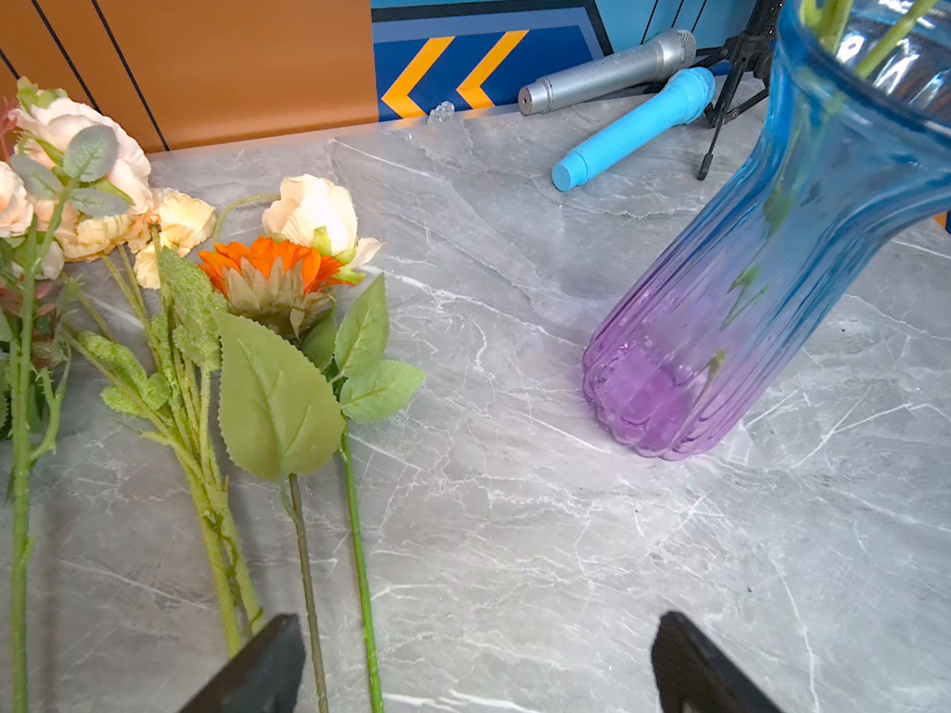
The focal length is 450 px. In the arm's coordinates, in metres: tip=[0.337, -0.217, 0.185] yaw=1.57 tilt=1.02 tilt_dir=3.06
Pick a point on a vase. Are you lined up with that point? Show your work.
Vase: pixel (891, 121)
Where the gripper would land if lowered straight down: (439, 658)
Error right in the picture: about 0.111 m
Error up in the picture: about 0.120 m
Picture right, in the arm's axes = (cos(yaw), sin(yaw)) = (cos(1.57), sin(1.57)) = (0.001, 1.000)
Picture up, in the arm's axes = (-sin(yaw), cos(yaw)) = (-1.000, 0.001)
Move = error right * picture right + error up * picture up = 0.111 * (0.001, 1.000) + 0.120 * (-1.000, 0.001) = (-0.120, 0.111) m
New position = tip + move = (0.337, -0.217) + (-0.120, 0.111) = (0.217, -0.106) m
Length of the move = sqrt((-0.120)^2 + 0.111^2) = 0.163 m
Lined up (within 0.02 m)? 0.163 >= 0.02, so no
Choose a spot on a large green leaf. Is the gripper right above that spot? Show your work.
Large green leaf: pixel (365, 326)
Where the gripper would land if lowered straight down: (439, 658)
Error right in the picture: about -0.057 m
Error up in the picture: about 0.166 m
Picture right, in the arm's axes = (cos(yaw), sin(yaw)) = (cos(1.57), sin(1.57)) = (0.001, 1.000)
Picture up, in the arm's axes = (-sin(yaw), cos(yaw)) = (-1.000, 0.001)
Move = error right * picture right + error up * picture up = -0.057 * (0.001, 1.000) + 0.166 * (-1.000, 0.001) = (-0.166, -0.057) m
New position = tip + move = (0.337, -0.217) + (-0.166, -0.057) = (0.171, -0.274) m
Length of the move = sqrt((-0.166)^2 + (-0.057)^2) = 0.176 m
Lined up (within 0.02 m)? 0.176 >= 0.02, so no
